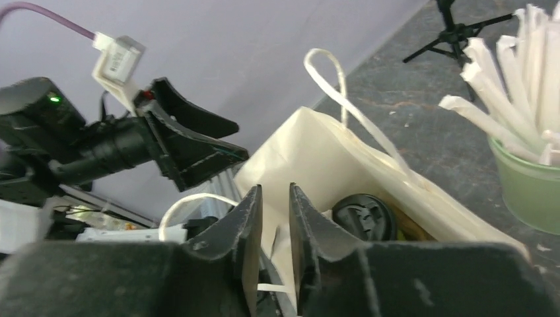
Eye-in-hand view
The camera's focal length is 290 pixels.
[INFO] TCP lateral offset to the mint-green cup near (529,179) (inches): right 9
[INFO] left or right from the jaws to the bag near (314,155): right
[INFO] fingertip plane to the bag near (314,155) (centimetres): 12
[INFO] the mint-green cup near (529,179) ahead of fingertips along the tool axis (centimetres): 7
